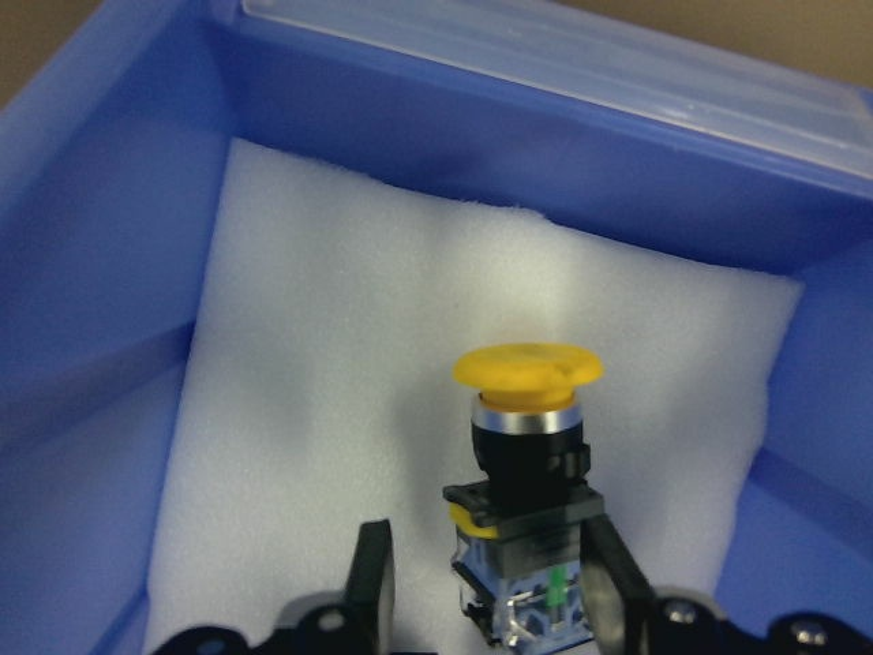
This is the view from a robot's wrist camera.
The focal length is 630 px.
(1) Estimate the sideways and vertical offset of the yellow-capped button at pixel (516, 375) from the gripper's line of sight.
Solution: right by 0.8 cm, up by 4.5 cm
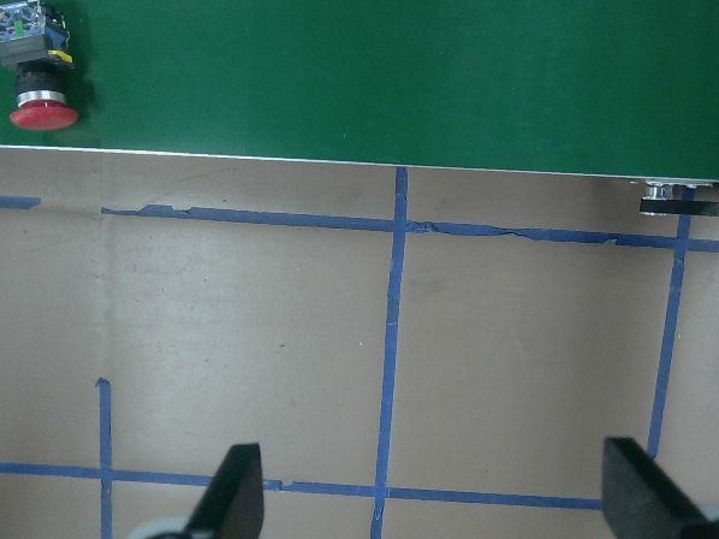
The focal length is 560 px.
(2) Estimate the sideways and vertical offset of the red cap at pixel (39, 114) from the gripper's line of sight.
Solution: left by 24.3 cm, up by 12.3 cm
